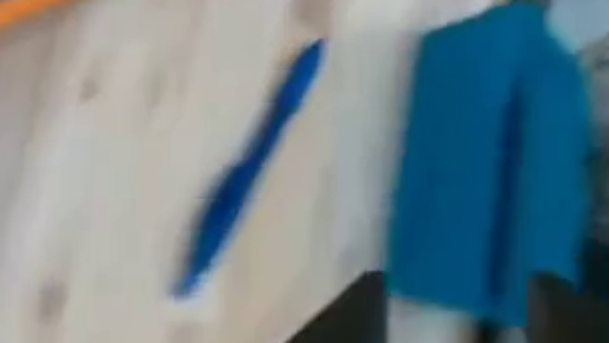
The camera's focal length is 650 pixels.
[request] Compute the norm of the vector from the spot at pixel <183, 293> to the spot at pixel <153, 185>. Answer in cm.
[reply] 4.5cm.
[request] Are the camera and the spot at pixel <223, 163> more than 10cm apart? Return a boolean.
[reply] True
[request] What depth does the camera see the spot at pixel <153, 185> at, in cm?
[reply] 26.0cm.
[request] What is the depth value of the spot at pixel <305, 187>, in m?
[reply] 0.323m.
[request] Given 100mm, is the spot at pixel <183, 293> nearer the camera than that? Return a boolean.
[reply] False
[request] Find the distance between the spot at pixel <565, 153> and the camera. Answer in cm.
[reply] 43.3cm.
